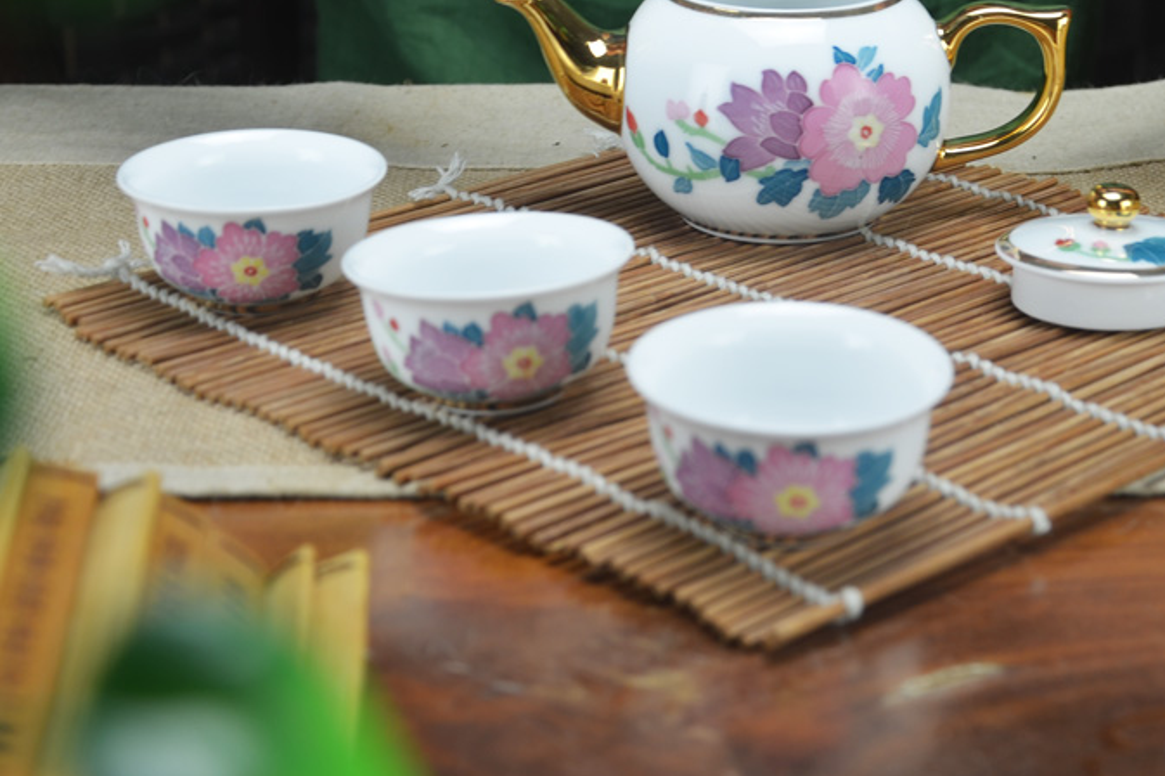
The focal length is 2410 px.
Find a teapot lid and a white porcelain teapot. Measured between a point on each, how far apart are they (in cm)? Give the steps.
Teapot lid: pixel (1112, 239), depth ≈ 62.5 cm
White porcelain teapot: pixel (781, 87), depth ≈ 64.8 cm
Offset across the image ≈ 9.4 cm
Depth offset = 64.8 - 62.5 = 2.3 cm
Distance = √(offset across the image² + depth offset²) = √(9.4² + 2.3²) = 9.7 cm
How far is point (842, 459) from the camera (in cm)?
49.8
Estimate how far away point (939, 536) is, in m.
0.521
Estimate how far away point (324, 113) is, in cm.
82.0
